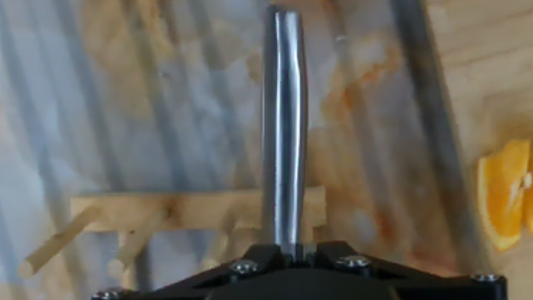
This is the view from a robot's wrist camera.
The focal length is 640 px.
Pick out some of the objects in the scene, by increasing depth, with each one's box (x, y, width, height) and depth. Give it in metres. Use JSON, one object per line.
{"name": "orange slice", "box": [478, 141, 52, 109], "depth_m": 0.362}
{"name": "wooden rack with pegs", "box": [18, 186, 309, 103], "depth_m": 0.408}

